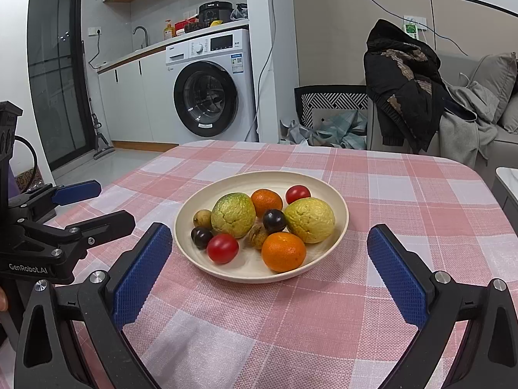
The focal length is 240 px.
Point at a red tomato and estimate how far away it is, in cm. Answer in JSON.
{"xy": [223, 247], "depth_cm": 20.9}
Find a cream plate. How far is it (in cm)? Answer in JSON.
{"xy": [246, 268], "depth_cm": 21.1}
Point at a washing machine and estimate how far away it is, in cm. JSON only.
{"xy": [208, 70], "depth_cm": 127.1}
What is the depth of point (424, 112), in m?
0.75
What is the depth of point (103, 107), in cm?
197.7
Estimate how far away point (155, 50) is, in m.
1.47
